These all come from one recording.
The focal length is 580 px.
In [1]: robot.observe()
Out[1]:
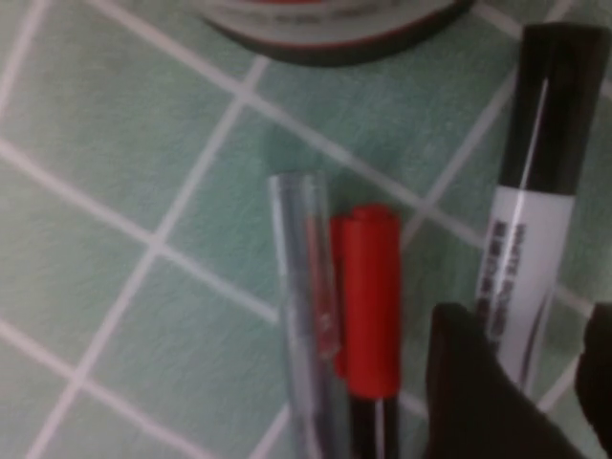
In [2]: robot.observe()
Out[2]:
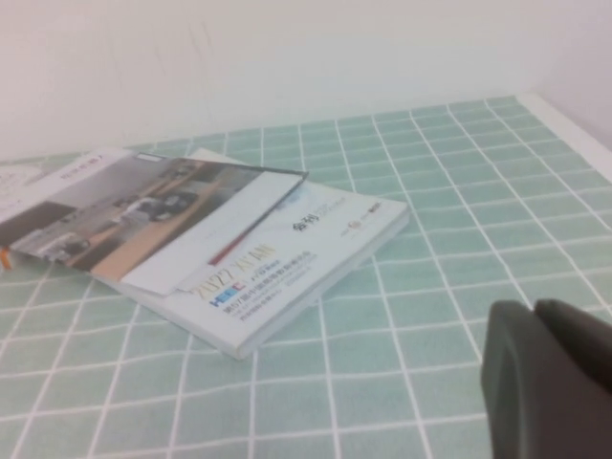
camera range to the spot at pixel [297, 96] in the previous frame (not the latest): 0.124 metres.
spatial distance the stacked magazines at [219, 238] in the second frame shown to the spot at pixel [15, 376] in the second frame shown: 0.190 metres.
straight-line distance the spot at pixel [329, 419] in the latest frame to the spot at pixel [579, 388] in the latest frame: 0.275 metres.
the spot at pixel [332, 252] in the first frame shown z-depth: 0.121 metres.
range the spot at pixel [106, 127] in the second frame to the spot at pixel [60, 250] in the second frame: 0.314 metres.
